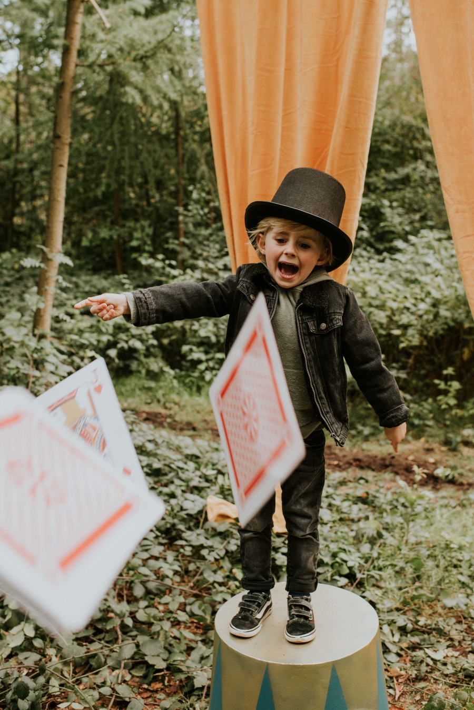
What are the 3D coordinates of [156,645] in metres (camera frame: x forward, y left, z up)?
(1.92, 0.29, -1.05)

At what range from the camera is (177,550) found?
261 centimetres

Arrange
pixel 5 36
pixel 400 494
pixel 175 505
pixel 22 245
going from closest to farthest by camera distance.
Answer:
pixel 175 505, pixel 400 494, pixel 5 36, pixel 22 245

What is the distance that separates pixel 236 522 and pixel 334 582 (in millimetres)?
568

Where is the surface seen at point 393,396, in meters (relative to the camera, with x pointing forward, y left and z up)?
(1.60, -0.47, -0.12)

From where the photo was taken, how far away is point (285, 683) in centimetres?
144

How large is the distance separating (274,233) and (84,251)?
6237 millimetres

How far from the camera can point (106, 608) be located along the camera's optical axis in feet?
6.98

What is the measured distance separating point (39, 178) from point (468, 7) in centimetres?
693

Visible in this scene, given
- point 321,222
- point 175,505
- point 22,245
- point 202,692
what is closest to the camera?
point 321,222

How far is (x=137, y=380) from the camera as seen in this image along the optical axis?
5422mm

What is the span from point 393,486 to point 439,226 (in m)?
4.12

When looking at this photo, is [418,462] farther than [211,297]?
Yes

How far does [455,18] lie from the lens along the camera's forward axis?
154cm

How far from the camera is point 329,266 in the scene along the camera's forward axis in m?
1.67

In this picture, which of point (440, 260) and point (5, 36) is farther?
point (5, 36)

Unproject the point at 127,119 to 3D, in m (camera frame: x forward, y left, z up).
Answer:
(5.93, 1.22, 2.62)

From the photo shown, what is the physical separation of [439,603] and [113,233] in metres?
5.62

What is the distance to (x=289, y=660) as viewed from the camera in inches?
57.5

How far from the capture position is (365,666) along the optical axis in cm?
151

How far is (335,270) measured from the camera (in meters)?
2.10

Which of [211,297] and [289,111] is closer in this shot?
[211,297]

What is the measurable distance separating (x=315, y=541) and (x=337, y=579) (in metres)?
0.78
